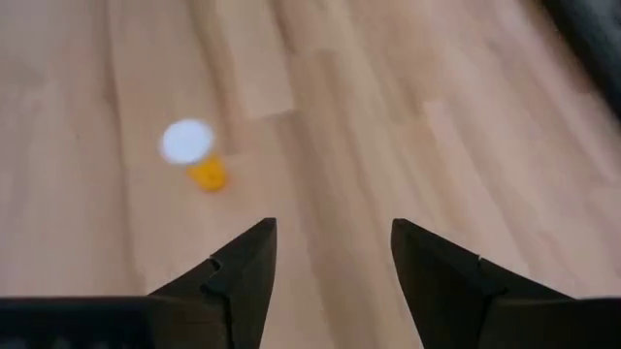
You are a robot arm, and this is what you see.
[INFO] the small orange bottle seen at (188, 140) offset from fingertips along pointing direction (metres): 0.068
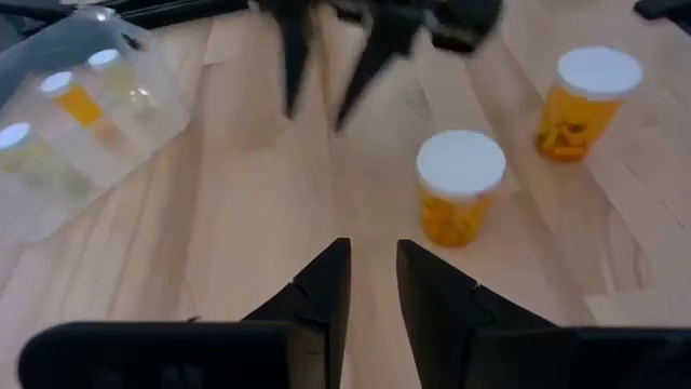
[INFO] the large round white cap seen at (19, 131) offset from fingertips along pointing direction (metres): 0.167
